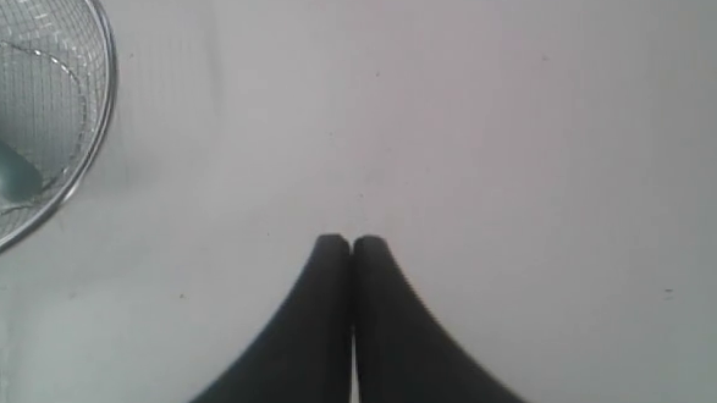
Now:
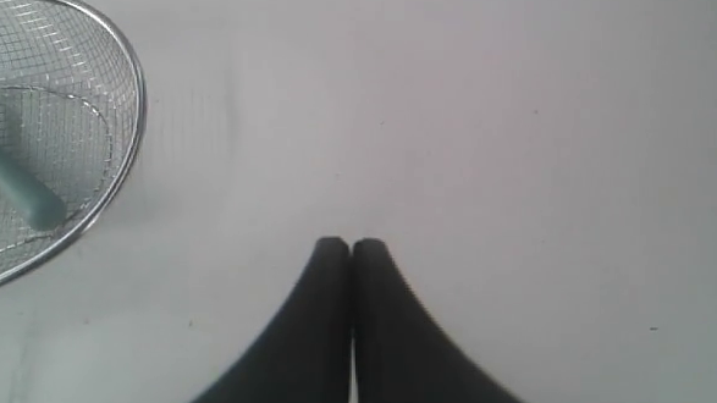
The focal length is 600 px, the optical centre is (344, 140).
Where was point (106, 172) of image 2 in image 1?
[82, 136]
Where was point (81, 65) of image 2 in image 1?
[44, 17]
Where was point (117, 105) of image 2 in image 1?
[88, 62]
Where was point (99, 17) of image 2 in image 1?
out of view
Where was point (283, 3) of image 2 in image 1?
out of view
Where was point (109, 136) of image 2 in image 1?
[81, 96]
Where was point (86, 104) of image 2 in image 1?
[54, 60]
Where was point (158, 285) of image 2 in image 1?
[146, 254]
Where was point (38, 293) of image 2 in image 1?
[19, 267]
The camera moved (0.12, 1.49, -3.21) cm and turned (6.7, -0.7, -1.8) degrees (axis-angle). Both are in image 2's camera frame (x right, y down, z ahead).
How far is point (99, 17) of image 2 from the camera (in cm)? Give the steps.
In image 1: out of view, so can't triangulate
Estimated depth ≈ 38.4 cm
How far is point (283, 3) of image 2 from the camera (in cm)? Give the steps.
In image 1: out of view, so can't triangulate
Estimated depth ≈ 47.7 cm
